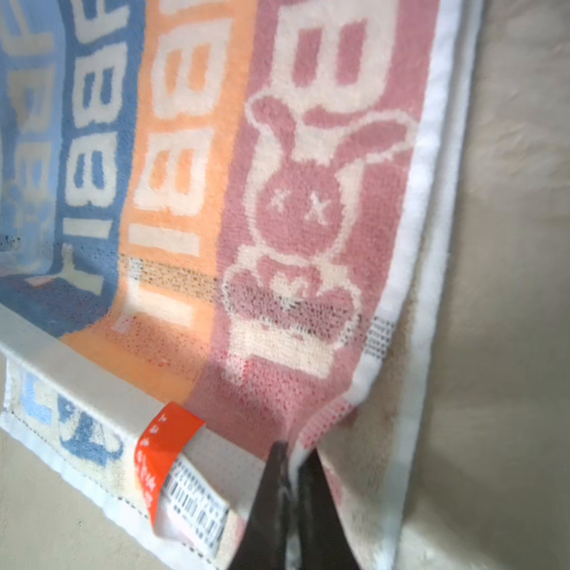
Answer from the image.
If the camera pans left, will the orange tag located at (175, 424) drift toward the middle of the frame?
yes
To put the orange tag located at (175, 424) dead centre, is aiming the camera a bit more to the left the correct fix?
yes
